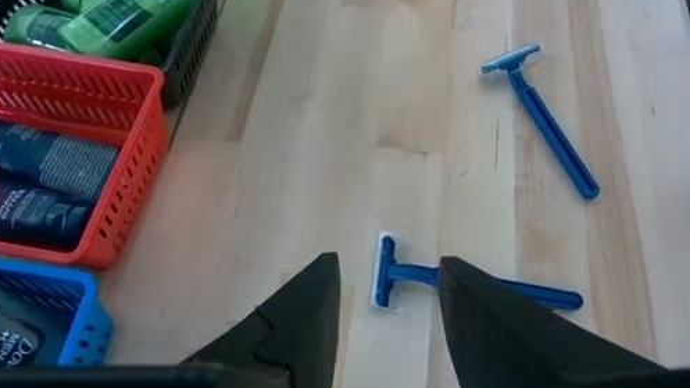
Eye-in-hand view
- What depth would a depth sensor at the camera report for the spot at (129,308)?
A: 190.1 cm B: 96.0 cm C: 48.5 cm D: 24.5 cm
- D
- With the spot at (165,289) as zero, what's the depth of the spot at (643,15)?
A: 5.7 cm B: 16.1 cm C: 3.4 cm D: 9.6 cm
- D
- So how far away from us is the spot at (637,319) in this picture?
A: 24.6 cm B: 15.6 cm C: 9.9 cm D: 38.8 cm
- A
